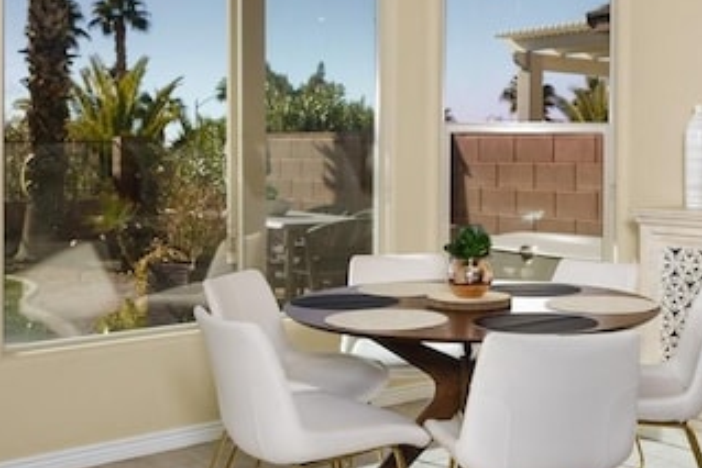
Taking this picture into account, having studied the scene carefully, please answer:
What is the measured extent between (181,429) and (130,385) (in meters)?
0.32

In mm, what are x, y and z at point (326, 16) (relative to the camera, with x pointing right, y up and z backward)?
(-114, 1075, -5083)

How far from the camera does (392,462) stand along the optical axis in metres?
3.39

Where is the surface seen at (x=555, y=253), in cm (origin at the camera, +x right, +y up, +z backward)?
(106, -10, -525)

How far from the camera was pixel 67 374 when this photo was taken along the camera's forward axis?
4.29 meters

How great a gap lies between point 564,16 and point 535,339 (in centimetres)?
311

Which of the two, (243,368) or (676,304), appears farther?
(676,304)

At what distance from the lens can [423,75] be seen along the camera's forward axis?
5.34m

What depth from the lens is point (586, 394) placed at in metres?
2.50

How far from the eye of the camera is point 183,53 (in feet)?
15.2

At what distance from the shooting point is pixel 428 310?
3283 millimetres

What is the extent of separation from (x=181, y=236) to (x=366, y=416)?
1.90 metres

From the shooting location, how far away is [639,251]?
490cm

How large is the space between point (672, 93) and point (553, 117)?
2.02 ft

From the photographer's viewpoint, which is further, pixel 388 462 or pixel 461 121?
pixel 461 121

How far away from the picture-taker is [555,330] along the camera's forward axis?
9.56 feet

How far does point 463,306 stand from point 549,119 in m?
2.17

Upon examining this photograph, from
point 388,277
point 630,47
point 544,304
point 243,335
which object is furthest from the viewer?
point 630,47

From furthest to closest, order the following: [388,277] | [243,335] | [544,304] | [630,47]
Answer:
[630,47], [388,277], [544,304], [243,335]

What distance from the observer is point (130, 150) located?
4.50 m

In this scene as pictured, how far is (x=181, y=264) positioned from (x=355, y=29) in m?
1.49

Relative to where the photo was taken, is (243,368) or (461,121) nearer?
(243,368)

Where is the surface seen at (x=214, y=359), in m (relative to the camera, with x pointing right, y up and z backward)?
(-0.38, -0.36, -2.96)
